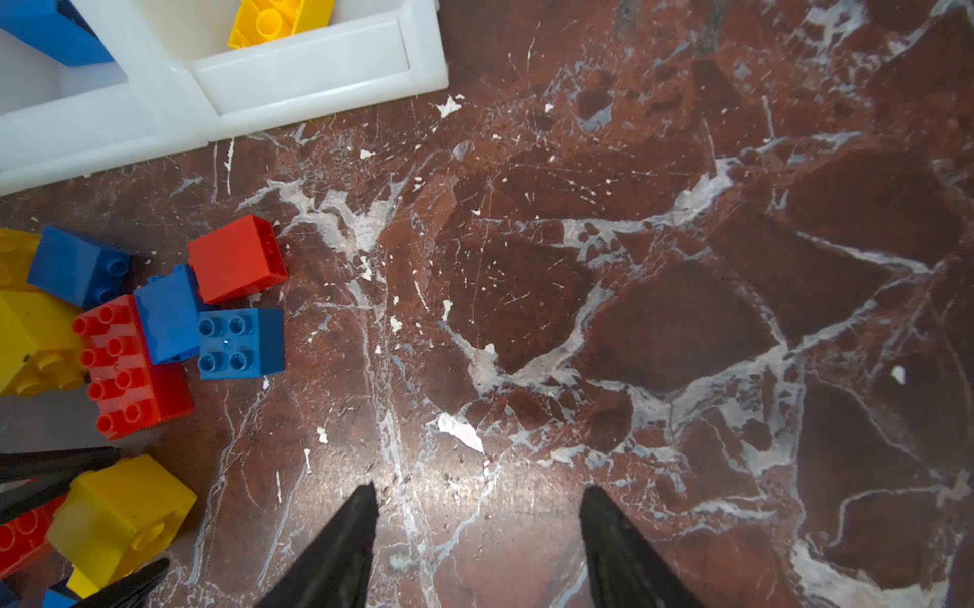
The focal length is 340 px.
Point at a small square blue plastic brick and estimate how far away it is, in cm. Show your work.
Location: (241, 336)
Edge pixels: (239, 309), (241, 378)
Apparent span = √((241 − 239)² + (378 − 309)²) = 69 px
Real span ≈ 3.2 cm
Depth = focal length × real span / apparent span = 340 × 3.2 / 69 = 15.8 cm
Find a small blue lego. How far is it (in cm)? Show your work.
Location: (170, 305)
Edge pixels: (142, 324), (207, 305)
Apparent span = √((207 − 142)² + (324 − 305)²) = 68 px
Real span ≈ 3.6 cm
Depth = focal length × real span / apparent span = 340 × 3.6 / 68 = 18.0 cm
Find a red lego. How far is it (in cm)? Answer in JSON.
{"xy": [235, 258], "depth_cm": 17.4}
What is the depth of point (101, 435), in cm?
19.6
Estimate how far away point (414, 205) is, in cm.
18.1
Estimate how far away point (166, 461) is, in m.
0.19
